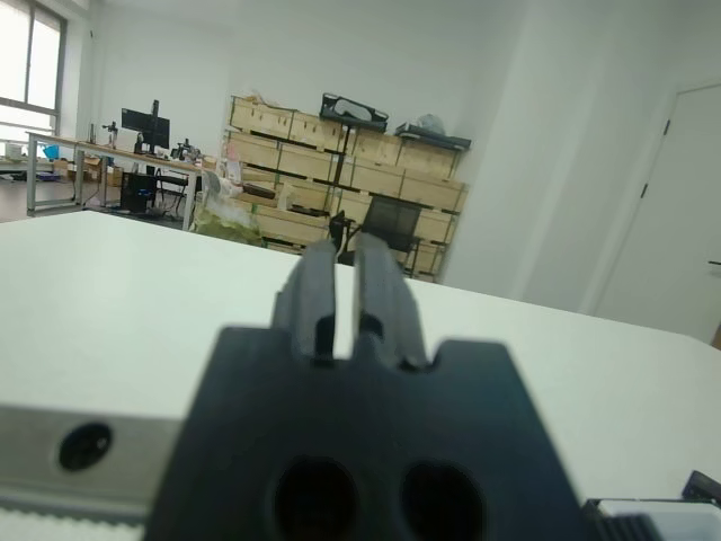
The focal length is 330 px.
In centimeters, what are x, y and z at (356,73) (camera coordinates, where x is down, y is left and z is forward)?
(-166.4, -10.8, 277.7)

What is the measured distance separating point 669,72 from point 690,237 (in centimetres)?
112.8

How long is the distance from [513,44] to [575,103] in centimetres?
58.2

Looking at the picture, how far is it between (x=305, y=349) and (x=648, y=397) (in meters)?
0.529

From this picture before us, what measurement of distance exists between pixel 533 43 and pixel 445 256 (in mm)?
1590

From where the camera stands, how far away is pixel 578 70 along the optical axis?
2.195 m

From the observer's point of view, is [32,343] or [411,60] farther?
[411,60]

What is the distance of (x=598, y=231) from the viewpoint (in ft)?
7.520

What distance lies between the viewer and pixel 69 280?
0.362m

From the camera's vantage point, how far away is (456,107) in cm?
288.4

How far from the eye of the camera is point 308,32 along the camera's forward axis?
2708 millimetres

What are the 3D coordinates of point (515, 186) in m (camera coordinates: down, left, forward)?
(-0.631, -1.259, 2.434)

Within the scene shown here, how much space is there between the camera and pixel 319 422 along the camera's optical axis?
1.93 inches

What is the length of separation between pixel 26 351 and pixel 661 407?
2.084ft

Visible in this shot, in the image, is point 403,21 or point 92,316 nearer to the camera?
point 92,316

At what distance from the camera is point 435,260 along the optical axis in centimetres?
292.2

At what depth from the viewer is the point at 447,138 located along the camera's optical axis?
2670 millimetres

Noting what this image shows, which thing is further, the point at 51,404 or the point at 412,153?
the point at 412,153

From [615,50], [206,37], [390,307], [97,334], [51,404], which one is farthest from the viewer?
[206,37]

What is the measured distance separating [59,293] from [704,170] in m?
2.814

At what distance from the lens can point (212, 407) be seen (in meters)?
0.050

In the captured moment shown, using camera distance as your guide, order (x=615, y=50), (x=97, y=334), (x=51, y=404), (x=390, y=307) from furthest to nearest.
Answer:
(x=615, y=50), (x=97, y=334), (x=51, y=404), (x=390, y=307)

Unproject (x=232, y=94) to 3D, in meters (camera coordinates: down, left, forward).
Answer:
(-1.540, 0.958, 2.863)
